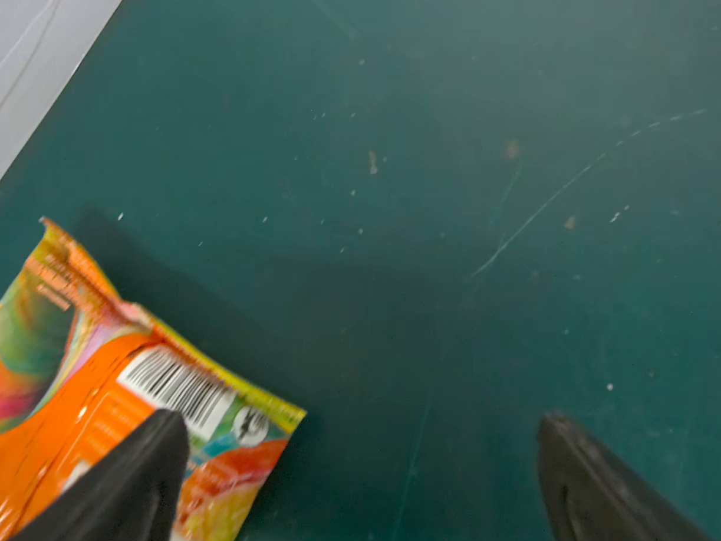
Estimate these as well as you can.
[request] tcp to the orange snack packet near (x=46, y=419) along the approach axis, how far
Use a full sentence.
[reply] Ignoring sideways offset, the orange snack packet near (x=46, y=419) is ahead of the fingertips along the gripper's axis by 2.1cm.
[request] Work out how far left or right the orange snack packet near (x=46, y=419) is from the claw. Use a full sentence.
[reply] The side offset from the fingertips to the orange snack packet near (x=46, y=419) works out to 9.9cm left.
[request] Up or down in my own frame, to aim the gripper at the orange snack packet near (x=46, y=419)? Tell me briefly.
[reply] Go down.
